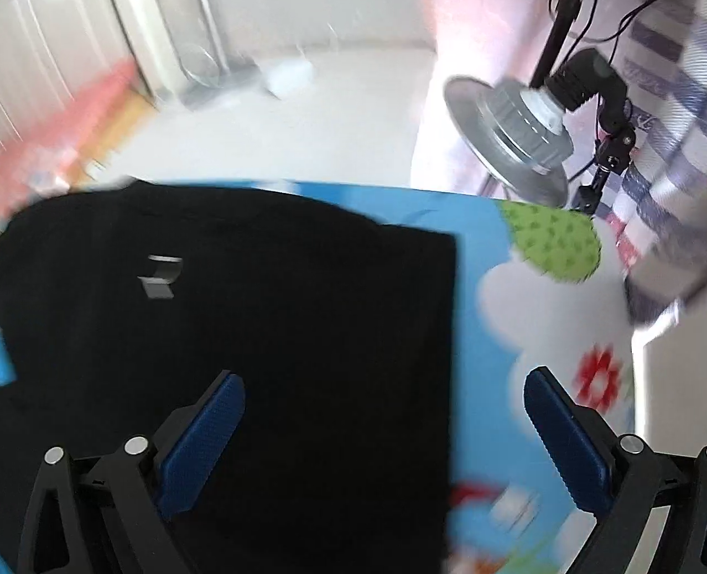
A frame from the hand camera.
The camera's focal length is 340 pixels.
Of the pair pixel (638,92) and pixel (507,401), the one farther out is pixel (638,92).
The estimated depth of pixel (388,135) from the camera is 35.5 centimetres.
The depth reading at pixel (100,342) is 20.3 centimetres.
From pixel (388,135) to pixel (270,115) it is 17.1 centimetres.
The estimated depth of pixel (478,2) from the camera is 37.8 centimetres.
